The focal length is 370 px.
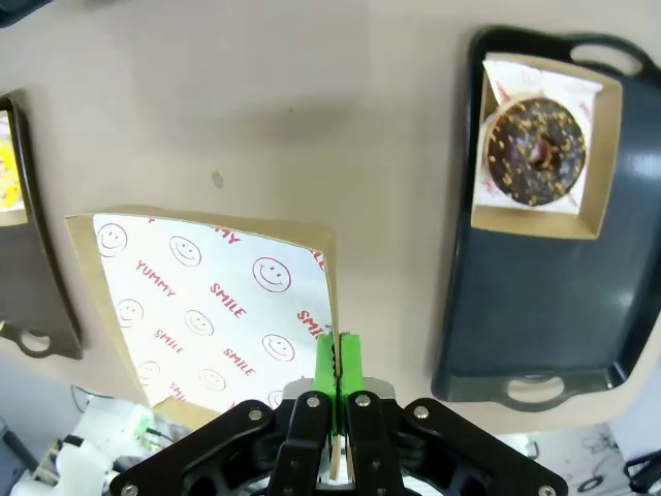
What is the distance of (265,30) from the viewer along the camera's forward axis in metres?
0.277

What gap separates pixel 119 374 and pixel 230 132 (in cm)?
41.2

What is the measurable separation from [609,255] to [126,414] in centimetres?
89.6

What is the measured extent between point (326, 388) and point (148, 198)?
0.329m

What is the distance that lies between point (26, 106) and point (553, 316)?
0.673m

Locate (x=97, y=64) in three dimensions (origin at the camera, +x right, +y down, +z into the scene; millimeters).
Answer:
(-246, -199, 296)

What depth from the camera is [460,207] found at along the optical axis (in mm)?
309

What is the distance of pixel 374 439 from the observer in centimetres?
8.3

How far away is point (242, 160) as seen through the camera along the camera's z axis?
331 mm

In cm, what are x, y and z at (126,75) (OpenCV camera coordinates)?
(-20.7, -17.9, 30.1)

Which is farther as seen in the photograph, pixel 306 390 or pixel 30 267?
pixel 30 267

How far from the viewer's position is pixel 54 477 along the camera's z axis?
0.518m

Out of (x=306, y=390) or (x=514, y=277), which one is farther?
(x=514, y=277)

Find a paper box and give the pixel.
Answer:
(208, 300)

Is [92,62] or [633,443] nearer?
[92,62]

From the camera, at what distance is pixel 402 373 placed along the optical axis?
16.66 inches

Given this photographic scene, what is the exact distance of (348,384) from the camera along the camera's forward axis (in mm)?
110

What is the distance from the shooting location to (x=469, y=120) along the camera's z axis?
0.272 metres
